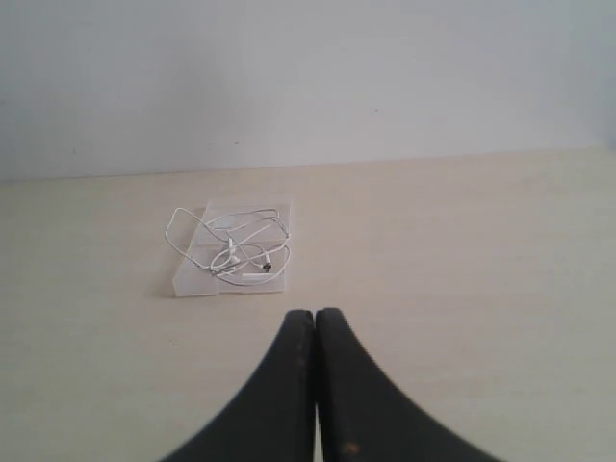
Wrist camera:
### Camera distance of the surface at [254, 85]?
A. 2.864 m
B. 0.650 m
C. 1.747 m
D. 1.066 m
B.

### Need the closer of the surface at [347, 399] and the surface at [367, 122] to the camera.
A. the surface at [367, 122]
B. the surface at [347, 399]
B.

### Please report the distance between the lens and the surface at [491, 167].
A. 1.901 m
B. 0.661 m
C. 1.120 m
B.

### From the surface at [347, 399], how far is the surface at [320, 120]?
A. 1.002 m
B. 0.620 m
B.

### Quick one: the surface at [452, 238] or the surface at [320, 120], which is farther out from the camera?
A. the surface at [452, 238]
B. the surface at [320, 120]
B.

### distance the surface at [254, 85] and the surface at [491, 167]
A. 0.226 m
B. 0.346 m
B.

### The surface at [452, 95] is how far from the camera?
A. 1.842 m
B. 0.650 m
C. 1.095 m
B.

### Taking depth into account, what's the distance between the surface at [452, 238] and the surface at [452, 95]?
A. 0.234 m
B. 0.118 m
A.

